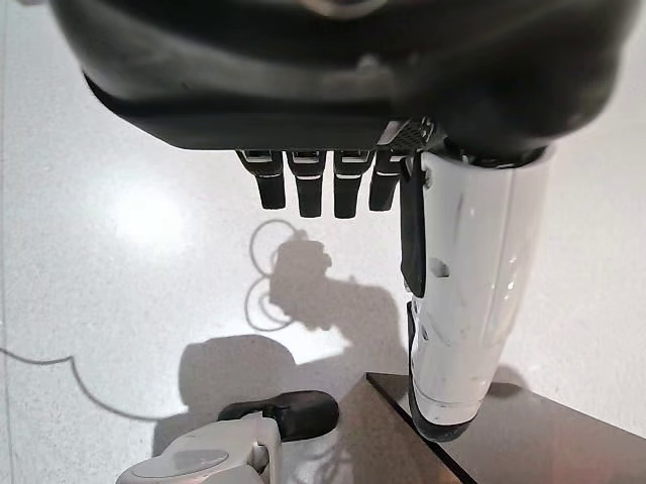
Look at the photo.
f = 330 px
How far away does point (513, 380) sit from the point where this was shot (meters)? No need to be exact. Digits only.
0.58
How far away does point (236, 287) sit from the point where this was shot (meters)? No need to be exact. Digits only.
0.54
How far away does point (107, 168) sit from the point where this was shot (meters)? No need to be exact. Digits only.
0.57
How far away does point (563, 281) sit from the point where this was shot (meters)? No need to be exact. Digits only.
0.64
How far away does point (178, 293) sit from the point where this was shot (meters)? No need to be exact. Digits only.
0.53
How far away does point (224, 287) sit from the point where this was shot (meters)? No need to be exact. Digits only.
0.54
